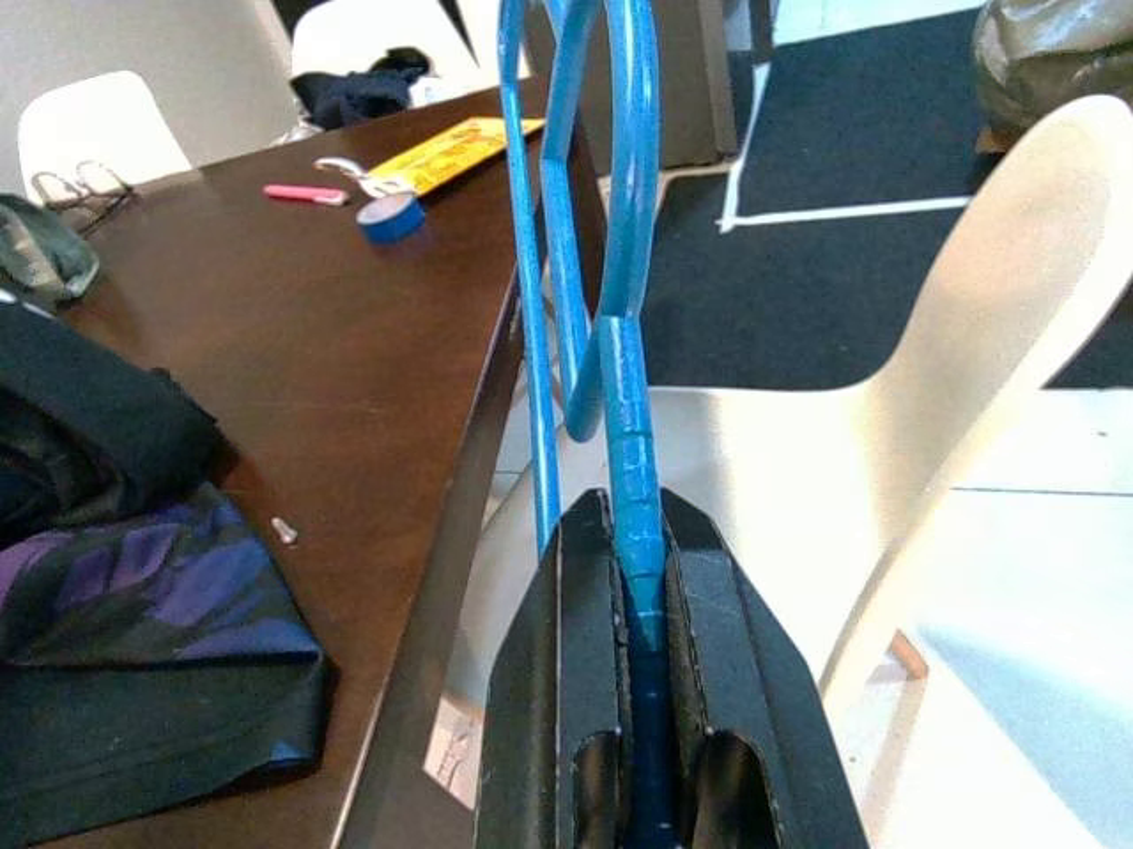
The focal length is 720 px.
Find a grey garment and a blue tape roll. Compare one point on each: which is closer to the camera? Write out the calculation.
Grey garment: pixel (1071, 43), depth ≈ 135.3 cm
Blue tape roll: pixel (392, 216), depth ≈ 57.2 cm
Compare the depths: 57.2 < 135.3
Closer to the camera: blue tape roll
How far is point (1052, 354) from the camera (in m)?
0.31
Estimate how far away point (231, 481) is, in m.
0.39
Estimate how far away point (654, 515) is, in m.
0.09
